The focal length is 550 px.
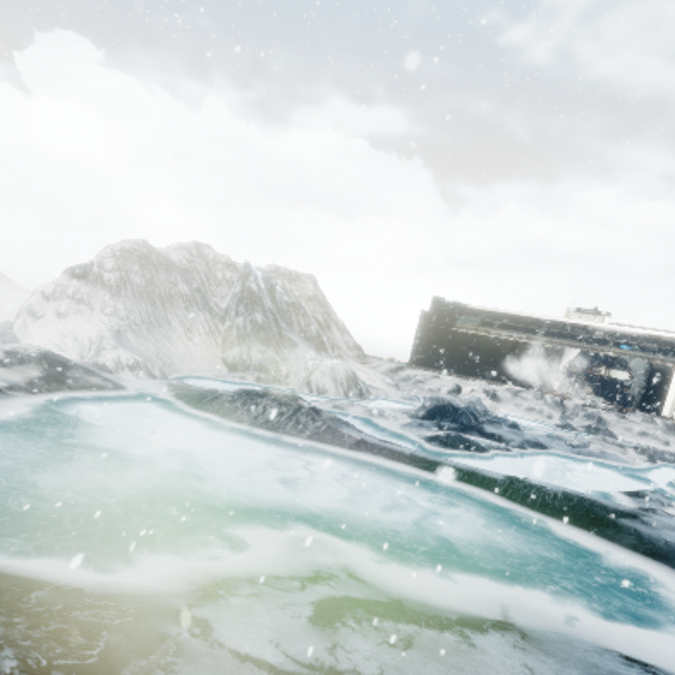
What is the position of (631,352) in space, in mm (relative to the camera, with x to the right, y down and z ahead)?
(15843, 1103, 33085)

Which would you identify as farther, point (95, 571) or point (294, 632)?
point (95, 571)

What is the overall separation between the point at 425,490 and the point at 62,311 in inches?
610

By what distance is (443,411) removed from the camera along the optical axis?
68.3ft

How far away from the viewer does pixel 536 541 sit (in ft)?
34.7

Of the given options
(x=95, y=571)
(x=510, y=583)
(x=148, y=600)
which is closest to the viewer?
(x=148, y=600)

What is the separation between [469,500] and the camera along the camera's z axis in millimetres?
12168

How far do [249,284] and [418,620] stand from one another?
2354 centimetres

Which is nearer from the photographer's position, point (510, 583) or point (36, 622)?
point (36, 622)

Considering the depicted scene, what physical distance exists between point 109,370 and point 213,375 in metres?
5.17

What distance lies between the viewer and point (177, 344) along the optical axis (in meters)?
23.2

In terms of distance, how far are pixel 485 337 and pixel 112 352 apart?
2418 centimetres

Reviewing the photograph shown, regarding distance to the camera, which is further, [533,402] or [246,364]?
[533,402]

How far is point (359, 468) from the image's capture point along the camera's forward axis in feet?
42.9

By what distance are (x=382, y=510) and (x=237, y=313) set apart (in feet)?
57.7

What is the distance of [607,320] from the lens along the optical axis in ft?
126

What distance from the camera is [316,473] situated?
12227mm

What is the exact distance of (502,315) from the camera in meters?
38.0

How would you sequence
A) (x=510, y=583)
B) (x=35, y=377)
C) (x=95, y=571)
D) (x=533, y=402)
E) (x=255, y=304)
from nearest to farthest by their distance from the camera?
(x=95, y=571) < (x=510, y=583) < (x=35, y=377) < (x=255, y=304) < (x=533, y=402)

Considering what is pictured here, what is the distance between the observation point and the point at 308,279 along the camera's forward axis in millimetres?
34639

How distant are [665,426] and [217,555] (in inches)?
1100

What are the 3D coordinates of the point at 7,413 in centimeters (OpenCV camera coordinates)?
(-716, 162, 1092)

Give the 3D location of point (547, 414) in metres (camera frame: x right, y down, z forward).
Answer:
(10.16, 4.00, 28.81)
